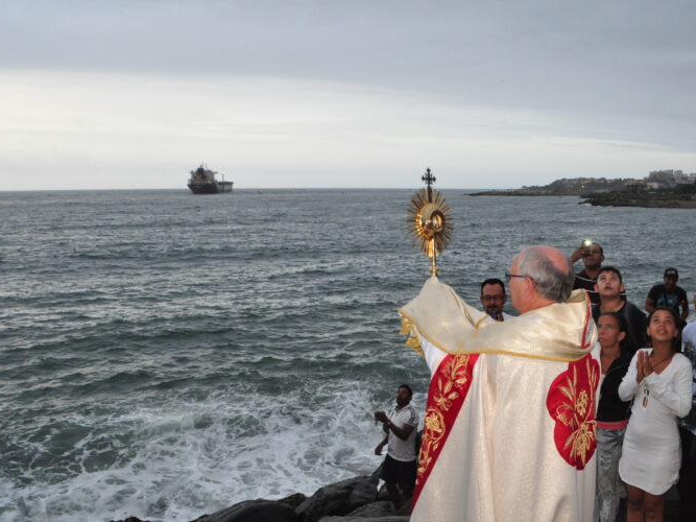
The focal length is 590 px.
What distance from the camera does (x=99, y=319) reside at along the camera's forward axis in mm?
23624

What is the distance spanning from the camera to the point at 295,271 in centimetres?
3523

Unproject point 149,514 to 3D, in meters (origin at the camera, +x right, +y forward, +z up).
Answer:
(-3.27, 9.76, -4.18)

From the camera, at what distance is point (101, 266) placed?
3829cm

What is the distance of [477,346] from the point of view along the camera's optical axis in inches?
101

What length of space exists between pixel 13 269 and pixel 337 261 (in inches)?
803

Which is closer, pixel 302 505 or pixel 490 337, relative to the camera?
pixel 490 337

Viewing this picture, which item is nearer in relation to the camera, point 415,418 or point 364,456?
point 415,418

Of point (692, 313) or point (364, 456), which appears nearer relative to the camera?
point (364, 456)

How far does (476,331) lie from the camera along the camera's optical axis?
2.65 meters

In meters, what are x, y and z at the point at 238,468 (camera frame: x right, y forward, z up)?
(-2.08, 11.16, -3.93)

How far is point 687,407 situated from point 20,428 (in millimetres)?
13843

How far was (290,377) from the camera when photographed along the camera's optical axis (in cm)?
1627

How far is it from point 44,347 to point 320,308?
1024cm

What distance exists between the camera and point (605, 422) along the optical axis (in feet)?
15.8

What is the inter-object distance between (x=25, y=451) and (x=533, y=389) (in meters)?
12.7

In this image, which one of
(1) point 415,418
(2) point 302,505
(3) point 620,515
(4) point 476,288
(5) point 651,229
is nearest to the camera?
(3) point 620,515

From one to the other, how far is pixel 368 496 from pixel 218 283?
81.0 feet

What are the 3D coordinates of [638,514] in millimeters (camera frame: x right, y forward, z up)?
(2265, 4530, -1976)

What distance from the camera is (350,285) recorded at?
98.1 ft

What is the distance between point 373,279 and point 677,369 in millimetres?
27595

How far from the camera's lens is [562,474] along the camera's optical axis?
265cm

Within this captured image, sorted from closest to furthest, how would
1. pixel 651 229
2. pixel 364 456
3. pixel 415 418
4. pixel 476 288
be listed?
pixel 415 418 < pixel 364 456 < pixel 476 288 < pixel 651 229
